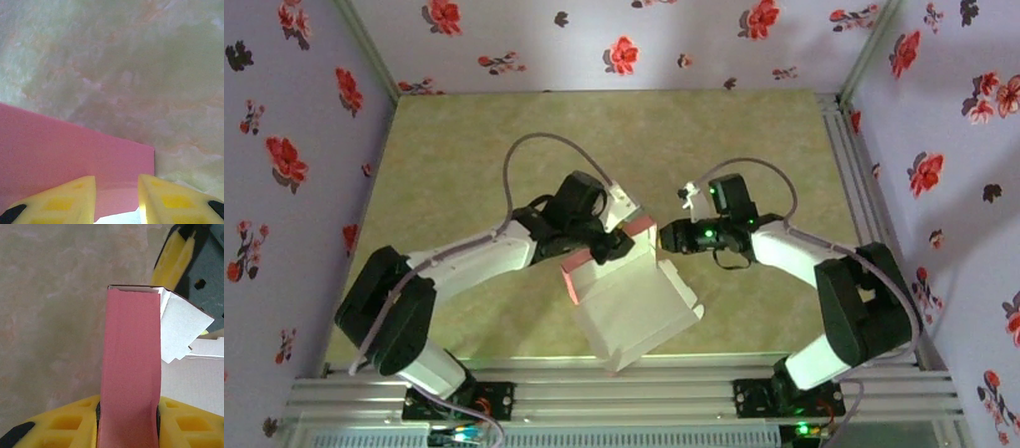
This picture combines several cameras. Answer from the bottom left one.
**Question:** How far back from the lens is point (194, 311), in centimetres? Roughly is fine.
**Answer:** 10 centimetres

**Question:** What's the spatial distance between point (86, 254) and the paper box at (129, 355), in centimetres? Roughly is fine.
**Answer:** 21 centimetres

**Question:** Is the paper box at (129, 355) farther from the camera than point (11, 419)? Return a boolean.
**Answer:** false

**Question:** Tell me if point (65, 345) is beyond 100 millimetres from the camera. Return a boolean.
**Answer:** true

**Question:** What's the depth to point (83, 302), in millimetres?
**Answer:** 230 millimetres

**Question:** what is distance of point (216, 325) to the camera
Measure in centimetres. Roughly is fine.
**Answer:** 11 centimetres

